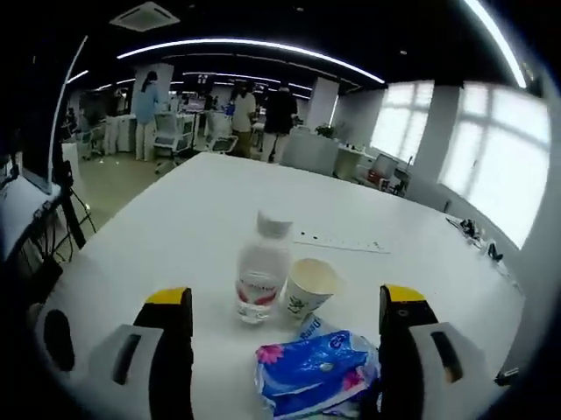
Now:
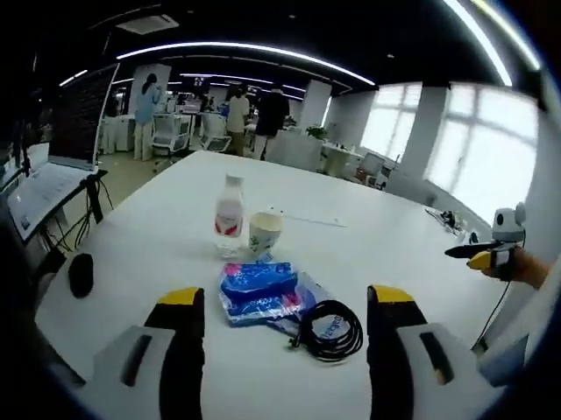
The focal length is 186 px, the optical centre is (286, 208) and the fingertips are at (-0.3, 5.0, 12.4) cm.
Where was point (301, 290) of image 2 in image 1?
[366, 369]
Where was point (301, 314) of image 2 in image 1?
[364, 392]
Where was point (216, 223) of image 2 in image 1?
[240, 290]
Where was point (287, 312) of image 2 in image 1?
[348, 395]
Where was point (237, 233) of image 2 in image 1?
[274, 301]
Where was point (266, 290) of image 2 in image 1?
[323, 384]
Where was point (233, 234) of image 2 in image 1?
[268, 304]
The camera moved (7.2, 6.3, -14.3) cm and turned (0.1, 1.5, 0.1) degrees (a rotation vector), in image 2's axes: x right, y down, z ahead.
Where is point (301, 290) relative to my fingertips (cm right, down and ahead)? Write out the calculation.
Same point in image 1: (366, 369)
Lens distortion: too large to triangulate
Estimated depth ~ 30.7 cm
Right of the camera ~ 2.7 cm
Down from the camera ~ 14.7 cm
From the fingertips = (right, down, depth) - fingertips = (2.7, 14.7, 30.7) - (-0.3, 5.0, 12.4) = (3.0, 9.7, 18.3) cm
Would the fingertips close on that exact spot? no
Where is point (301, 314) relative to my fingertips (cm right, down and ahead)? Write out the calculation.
Same point in image 1: (364, 392)
Lens distortion: too large to triangulate
Estimated depth ~ 27.0 cm
Right of the camera ~ 2.6 cm
Down from the camera ~ 17.6 cm
From the fingertips = (right, down, depth) - fingertips = (2.6, 17.6, 27.0) - (-0.3, 5.0, 12.4) = (2.9, 12.6, 14.6) cm
Would the fingertips close on that exact spot? no
